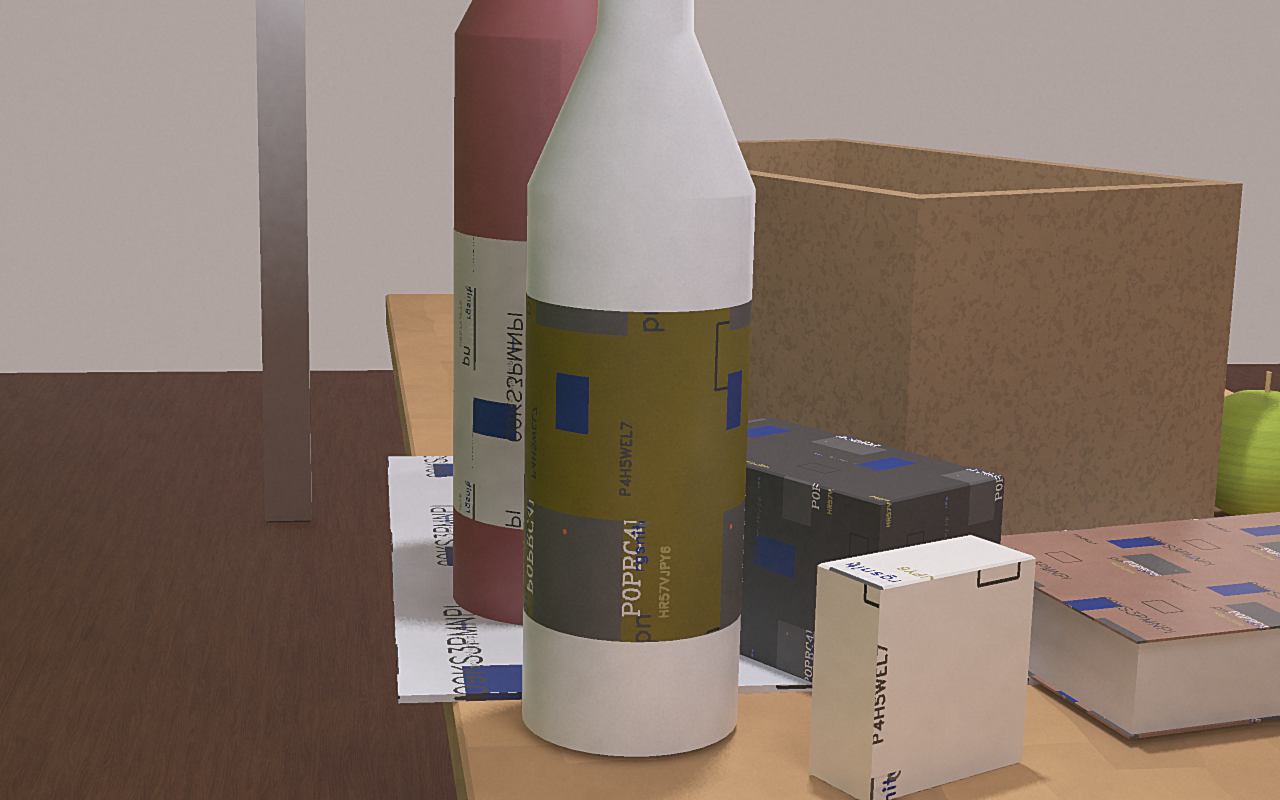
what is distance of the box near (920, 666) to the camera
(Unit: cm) 60.4
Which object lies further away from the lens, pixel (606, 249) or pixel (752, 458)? pixel (752, 458)
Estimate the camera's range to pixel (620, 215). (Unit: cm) 59.5
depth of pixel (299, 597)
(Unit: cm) 331.0
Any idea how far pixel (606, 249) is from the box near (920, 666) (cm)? 16.6
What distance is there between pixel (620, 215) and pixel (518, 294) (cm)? 14.7
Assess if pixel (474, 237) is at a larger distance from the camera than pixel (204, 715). No
